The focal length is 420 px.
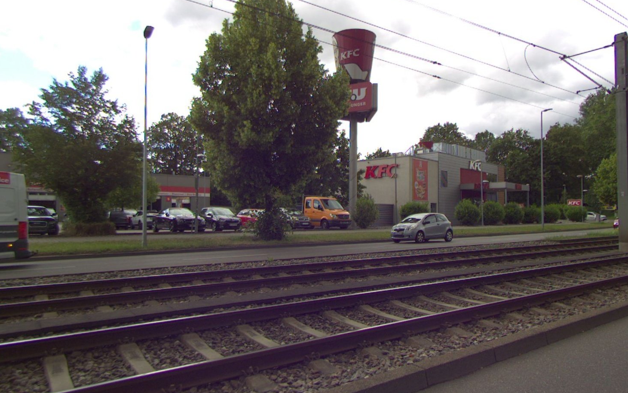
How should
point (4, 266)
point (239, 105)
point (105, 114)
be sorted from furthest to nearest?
point (105, 114), point (239, 105), point (4, 266)

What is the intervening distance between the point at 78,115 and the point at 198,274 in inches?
604

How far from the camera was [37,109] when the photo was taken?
814 inches

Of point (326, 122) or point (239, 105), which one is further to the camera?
point (326, 122)

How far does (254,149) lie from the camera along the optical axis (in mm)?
18909

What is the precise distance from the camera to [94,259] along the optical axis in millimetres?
12468

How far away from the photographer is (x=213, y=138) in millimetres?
19082

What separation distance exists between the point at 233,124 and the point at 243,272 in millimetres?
10219

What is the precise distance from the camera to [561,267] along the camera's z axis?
10.1 metres

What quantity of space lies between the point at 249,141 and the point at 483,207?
104ft

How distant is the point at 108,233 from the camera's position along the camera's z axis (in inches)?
771

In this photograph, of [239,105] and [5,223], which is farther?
[239,105]

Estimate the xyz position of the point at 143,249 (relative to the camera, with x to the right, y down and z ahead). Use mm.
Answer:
(-6334, 1884, 15575)

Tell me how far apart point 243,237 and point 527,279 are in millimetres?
13435

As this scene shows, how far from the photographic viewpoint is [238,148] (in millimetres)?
18199

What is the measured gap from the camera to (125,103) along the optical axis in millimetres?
22726

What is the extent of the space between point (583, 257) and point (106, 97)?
2245 cm

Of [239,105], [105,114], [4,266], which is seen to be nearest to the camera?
[4,266]

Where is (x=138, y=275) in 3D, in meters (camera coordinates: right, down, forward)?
(-3.29, 1.42, 7.85)

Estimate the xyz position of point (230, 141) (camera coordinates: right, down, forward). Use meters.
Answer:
(-3.66, -2.32, 18.50)

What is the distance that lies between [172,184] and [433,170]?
38.1 metres

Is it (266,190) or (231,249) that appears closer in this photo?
(231,249)

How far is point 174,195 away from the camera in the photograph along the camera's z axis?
5287 centimetres
